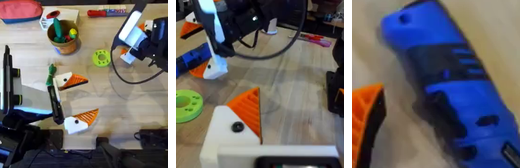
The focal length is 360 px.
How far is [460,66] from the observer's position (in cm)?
22.3

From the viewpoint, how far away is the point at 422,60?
8.67 inches

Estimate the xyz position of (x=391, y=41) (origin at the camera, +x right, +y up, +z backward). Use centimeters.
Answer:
(-2.7, 2.6, -22.1)

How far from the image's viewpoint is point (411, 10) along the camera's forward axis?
8.27 inches

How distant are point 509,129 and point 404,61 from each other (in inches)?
3.30

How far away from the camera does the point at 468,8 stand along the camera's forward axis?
27.7 cm

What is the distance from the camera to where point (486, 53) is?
28.5 centimetres

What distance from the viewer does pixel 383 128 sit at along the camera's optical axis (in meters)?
0.233

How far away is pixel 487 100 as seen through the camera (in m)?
0.229

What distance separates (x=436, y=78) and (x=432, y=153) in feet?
0.197

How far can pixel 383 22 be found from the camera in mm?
212

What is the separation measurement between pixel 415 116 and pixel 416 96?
13mm

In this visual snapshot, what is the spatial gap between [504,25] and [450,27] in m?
0.092

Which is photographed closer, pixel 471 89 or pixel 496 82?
pixel 471 89

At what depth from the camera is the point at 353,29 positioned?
8.88 inches

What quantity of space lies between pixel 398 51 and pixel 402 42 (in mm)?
22

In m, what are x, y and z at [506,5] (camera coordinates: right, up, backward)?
(0.060, 0.067, -0.301)

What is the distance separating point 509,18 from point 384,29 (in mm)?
131

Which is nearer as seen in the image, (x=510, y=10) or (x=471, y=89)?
(x=471, y=89)

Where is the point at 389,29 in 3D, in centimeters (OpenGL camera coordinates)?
(-2.7, 3.2, -21.2)
